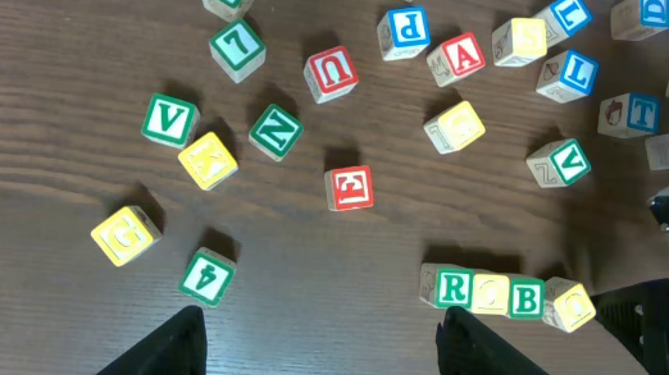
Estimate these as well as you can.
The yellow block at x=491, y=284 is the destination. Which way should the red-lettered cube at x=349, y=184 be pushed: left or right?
right
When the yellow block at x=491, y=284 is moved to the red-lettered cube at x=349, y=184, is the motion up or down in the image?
up
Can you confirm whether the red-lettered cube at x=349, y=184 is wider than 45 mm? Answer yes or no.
No.
